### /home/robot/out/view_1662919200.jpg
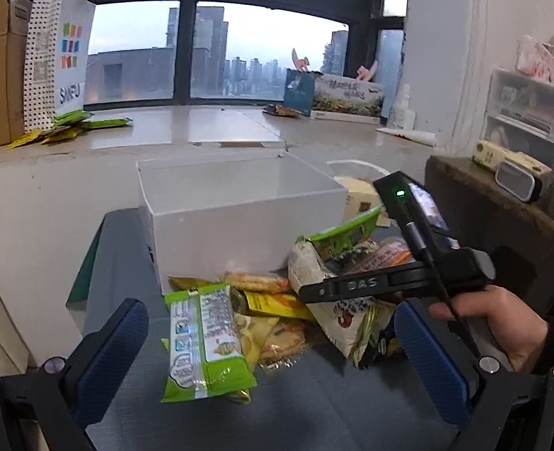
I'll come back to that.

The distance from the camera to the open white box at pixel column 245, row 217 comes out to 37.2 cm.
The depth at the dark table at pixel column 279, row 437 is 22.8 cm.
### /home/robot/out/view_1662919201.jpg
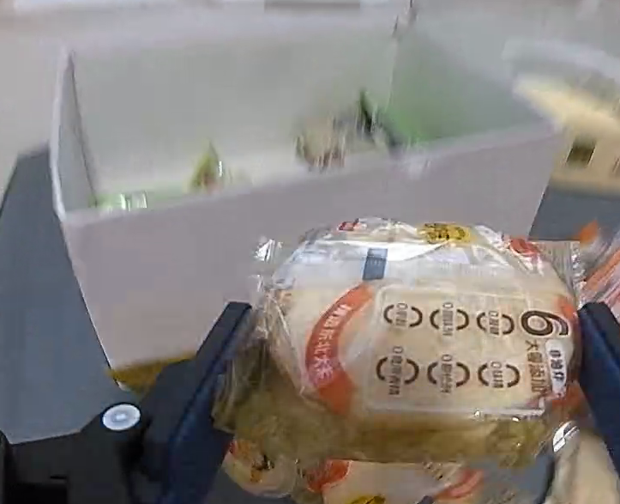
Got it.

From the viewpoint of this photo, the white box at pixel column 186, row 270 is 24.2 cm away.
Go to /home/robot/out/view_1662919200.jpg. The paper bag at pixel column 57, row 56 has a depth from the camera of 54.3 cm.
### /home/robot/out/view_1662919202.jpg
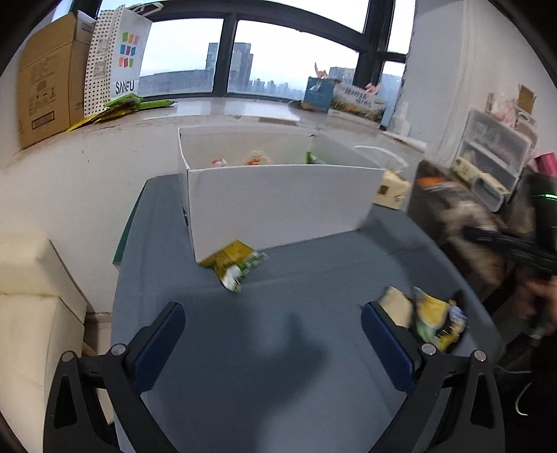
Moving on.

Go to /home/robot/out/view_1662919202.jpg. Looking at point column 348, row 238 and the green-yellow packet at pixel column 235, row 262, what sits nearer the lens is the green-yellow packet at pixel column 235, row 262.
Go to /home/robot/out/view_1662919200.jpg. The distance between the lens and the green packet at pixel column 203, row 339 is 25.0 cm.
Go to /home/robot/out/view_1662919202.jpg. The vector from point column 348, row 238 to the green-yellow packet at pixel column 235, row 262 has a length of 20.2 cm.
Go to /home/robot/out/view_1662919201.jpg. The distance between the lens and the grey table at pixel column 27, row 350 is 29.2 cm.
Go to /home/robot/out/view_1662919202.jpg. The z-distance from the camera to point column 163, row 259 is 24.4 cm.
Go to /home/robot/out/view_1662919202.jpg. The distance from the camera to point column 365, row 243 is 34.1 cm.
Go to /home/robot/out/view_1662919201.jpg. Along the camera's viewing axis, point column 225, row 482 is 24.7 cm out.
